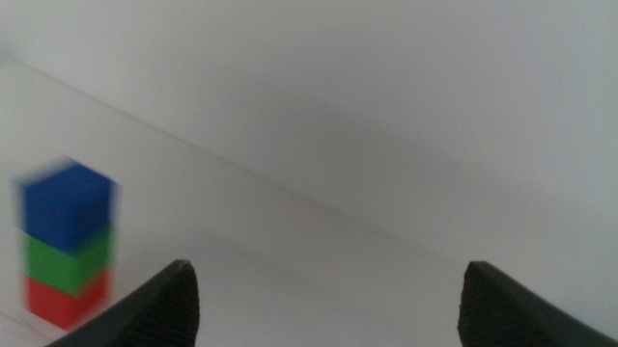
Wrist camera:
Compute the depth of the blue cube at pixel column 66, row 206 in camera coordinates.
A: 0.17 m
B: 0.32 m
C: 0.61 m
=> B
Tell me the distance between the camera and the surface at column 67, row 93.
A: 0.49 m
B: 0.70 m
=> B
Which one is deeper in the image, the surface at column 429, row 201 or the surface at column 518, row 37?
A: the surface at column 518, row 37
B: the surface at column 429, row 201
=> B
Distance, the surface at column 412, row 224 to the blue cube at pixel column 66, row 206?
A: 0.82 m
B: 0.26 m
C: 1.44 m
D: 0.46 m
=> D
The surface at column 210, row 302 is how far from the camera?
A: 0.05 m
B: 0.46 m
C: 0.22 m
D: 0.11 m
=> B
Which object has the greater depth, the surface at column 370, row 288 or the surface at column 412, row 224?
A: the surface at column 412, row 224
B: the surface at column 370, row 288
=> A
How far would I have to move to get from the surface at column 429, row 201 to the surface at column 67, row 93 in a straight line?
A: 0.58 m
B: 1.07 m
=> A
